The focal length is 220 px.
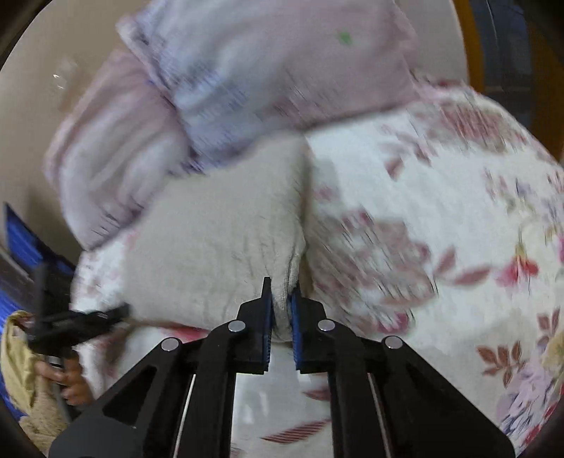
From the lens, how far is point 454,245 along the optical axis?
133 millimetres

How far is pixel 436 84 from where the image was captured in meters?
0.276

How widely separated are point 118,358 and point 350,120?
491mm

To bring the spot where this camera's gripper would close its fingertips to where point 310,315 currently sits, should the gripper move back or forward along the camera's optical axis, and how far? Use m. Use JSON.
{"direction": "back", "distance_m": 0.039}

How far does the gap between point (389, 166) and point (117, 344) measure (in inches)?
16.17

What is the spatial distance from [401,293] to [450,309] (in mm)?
41

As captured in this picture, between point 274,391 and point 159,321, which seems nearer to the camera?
point 274,391

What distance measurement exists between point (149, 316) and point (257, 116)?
30.9 centimetres

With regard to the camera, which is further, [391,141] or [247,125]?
[247,125]

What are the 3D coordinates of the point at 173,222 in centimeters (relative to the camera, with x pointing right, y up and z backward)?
(-12.3, 0.7, -22.7)

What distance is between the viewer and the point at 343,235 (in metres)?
0.187

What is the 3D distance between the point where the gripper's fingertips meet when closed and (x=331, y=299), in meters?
0.048

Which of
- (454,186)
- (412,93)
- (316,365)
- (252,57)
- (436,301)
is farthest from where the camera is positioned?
(412,93)

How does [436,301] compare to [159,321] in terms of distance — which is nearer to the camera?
[436,301]

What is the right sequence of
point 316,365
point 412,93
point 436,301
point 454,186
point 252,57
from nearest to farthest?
point 316,365 < point 436,301 < point 454,186 < point 252,57 < point 412,93

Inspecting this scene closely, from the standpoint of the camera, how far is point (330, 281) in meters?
0.164

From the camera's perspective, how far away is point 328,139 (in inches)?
11.56

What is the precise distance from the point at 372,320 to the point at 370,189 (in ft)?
0.427

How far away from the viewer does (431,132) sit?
0.718ft

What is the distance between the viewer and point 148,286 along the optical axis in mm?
180

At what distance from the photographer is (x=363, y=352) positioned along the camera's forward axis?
0.208 ft

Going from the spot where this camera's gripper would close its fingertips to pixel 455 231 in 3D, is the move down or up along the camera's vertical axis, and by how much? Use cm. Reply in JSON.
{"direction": "up", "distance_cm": 3.4}

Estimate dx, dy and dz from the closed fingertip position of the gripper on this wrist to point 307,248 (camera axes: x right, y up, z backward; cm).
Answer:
(2.3, 1.9, -6.5)

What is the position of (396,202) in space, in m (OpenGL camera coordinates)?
(0.108, 0.024, -0.183)

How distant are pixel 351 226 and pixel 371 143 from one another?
0.137m

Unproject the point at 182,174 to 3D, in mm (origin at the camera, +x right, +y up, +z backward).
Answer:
(-188, 103, -371)

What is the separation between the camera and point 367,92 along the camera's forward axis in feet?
0.849
